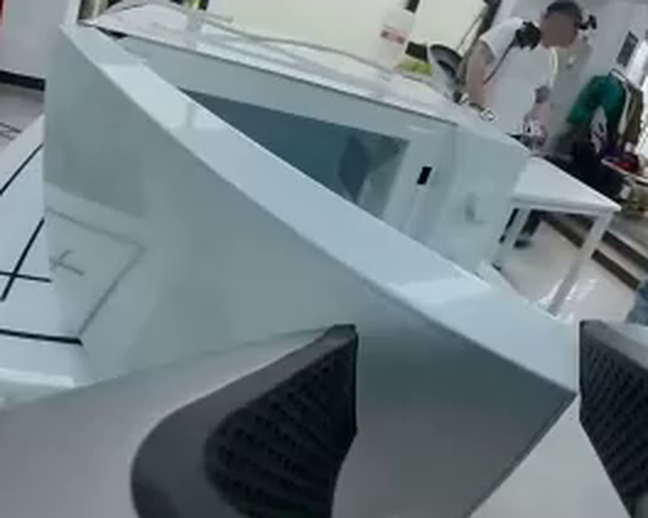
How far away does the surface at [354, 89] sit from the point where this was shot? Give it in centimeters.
33.7 cm
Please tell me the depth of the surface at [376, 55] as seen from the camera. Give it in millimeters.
2683 mm
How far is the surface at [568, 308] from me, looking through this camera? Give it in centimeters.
198.8 cm
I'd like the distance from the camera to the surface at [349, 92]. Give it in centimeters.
31.9 cm
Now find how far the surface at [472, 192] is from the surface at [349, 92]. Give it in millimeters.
186 mm
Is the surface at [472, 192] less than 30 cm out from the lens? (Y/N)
N
